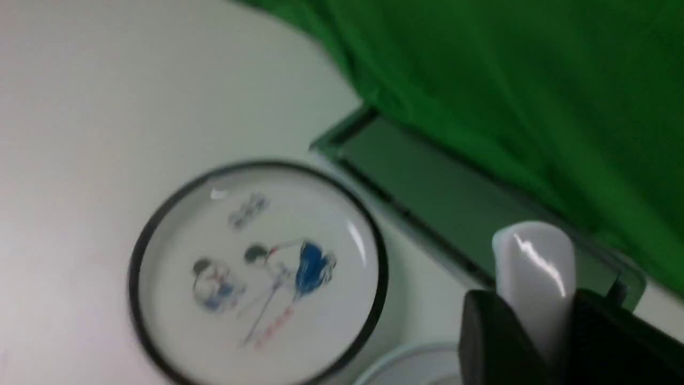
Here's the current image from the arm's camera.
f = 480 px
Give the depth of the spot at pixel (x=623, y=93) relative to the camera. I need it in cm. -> Around 36.0cm
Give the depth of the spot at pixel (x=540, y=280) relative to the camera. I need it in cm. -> Around 11.5cm
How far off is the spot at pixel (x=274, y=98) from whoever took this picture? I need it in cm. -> Around 49.5cm
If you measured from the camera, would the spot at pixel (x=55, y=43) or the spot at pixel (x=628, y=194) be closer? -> The spot at pixel (x=628, y=194)
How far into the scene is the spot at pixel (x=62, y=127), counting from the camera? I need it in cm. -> Around 44.6cm
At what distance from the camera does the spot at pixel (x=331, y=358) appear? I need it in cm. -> Around 32.7cm
